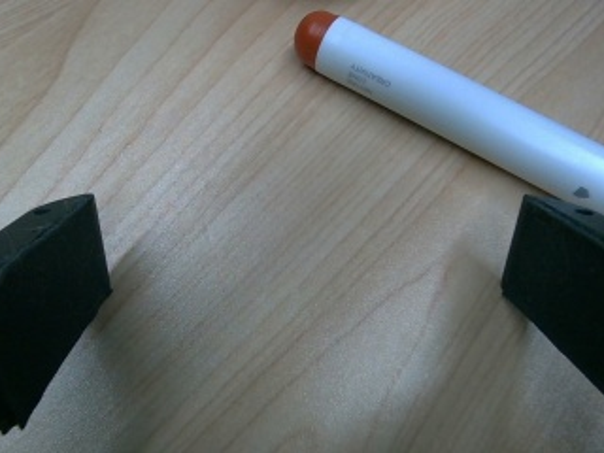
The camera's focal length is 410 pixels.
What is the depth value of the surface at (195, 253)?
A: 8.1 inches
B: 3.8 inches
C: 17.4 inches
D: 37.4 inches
B
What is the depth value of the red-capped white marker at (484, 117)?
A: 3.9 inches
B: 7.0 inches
A
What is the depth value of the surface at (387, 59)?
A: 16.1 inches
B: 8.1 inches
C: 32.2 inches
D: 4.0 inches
D
